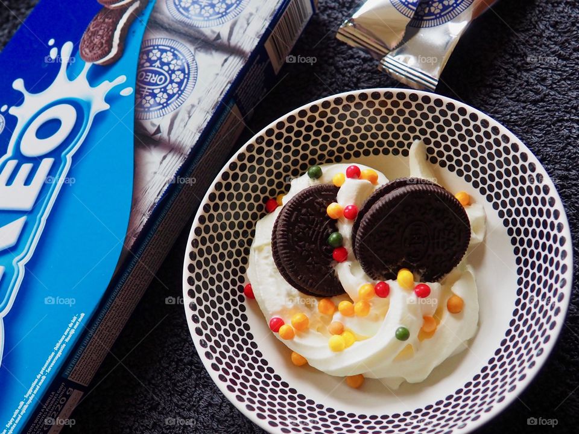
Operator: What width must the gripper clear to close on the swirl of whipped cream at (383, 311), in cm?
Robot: 8.9 cm
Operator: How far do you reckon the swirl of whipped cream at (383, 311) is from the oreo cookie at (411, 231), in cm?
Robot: 3.2 cm
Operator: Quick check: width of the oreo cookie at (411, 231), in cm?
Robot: 4.4 cm
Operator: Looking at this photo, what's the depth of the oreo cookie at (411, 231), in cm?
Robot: 30.5 cm
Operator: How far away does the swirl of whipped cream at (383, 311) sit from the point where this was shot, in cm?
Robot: 31.0 cm
